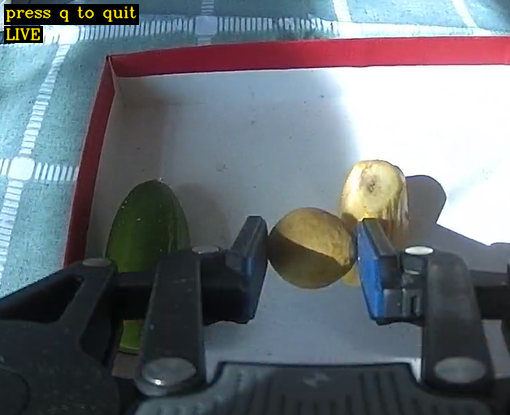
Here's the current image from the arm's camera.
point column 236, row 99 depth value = 247 mm
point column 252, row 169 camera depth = 229 mm
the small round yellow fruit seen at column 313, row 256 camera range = 145 mm
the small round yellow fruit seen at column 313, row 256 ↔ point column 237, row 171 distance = 92 mm
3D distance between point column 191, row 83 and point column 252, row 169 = 58 mm
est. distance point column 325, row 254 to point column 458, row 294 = 64 mm
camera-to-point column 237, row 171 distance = 229 mm
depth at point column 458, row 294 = 82 mm
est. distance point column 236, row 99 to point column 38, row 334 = 192 mm
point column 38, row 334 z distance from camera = 72 mm
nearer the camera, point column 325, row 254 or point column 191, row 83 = Point column 325, row 254
